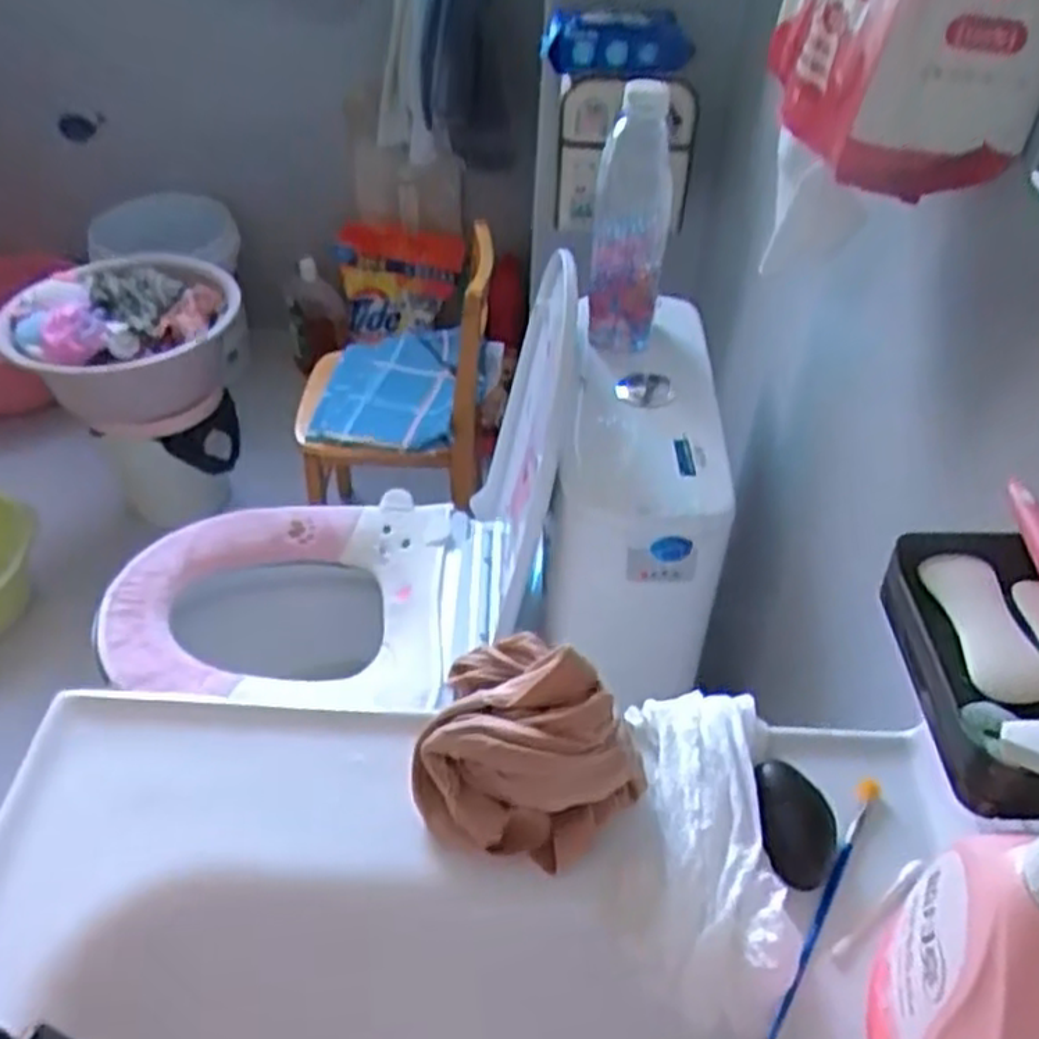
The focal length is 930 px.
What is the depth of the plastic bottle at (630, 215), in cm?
89.4
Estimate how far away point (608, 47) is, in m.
1.112
